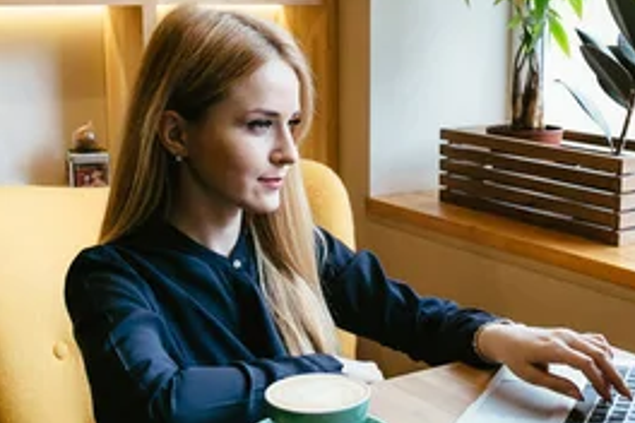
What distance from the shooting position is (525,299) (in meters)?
1.93

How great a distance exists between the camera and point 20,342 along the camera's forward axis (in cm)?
136

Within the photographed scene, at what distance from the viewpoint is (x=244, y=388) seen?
107 cm

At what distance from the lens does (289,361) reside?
1.15m

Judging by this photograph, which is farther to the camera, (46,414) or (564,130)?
(564,130)

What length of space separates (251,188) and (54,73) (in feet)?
3.41

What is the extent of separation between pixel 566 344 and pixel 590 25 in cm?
135

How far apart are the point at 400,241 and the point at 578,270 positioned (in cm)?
52

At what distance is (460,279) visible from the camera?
6.83ft

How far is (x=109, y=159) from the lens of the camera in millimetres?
2141

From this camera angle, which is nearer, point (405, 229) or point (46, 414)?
point (46, 414)

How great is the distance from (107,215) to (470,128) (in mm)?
1051

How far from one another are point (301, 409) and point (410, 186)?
1432 mm

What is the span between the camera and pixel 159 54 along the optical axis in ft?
4.28

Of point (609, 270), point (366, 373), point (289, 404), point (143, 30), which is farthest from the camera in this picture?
point (143, 30)

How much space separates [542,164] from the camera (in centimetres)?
196

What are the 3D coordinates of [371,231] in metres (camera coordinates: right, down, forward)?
(0.12, 0.04, 2.32)

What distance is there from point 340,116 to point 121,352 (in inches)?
52.3

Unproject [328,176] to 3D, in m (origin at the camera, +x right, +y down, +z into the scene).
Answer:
(0.02, -0.06, 1.70)

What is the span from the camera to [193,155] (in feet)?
4.23

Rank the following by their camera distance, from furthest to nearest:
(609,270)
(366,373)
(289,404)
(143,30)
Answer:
(143,30) > (609,270) > (366,373) > (289,404)

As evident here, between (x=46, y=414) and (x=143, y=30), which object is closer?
(x=46, y=414)

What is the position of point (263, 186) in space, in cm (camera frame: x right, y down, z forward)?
(-6, -3, 128)
